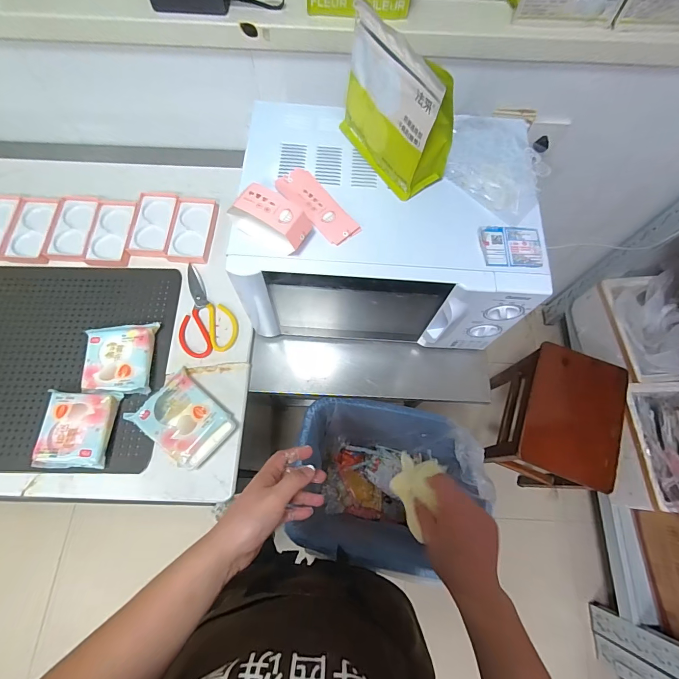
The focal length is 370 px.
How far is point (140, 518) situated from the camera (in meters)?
1.434

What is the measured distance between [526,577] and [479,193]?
4.818 feet

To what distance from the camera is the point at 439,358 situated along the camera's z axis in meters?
0.749

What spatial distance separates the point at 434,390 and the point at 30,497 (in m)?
0.735

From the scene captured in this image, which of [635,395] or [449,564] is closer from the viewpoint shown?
[449,564]

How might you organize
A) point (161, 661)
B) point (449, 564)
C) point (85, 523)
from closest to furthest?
point (161, 661)
point (449, 564)
point (85, 523)

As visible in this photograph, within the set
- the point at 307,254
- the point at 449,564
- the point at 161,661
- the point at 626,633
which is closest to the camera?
the point at 161,661

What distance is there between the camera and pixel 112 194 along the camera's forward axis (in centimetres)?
86.0

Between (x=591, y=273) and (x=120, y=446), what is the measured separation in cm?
153.2

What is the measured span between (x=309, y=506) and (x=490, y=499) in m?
0.613

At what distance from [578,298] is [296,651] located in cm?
151.0

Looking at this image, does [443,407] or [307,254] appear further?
[443,407]

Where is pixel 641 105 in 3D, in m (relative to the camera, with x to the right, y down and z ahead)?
(0.686, -0.530, 0.833)

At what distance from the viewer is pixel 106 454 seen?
2.043 ft

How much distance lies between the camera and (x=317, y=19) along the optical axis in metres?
0.640

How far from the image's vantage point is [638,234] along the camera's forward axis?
44.70 inches

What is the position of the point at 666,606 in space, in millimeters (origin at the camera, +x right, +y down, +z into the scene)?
(953, 777, 1071)

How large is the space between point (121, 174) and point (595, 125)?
3.723 feet

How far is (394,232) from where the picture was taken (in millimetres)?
529

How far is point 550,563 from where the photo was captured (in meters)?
1.356

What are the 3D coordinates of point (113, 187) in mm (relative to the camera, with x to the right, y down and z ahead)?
(-524, -353, 851)

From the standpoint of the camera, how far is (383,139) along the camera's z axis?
0.506 m

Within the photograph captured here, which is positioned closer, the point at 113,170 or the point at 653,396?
the point at 113,170
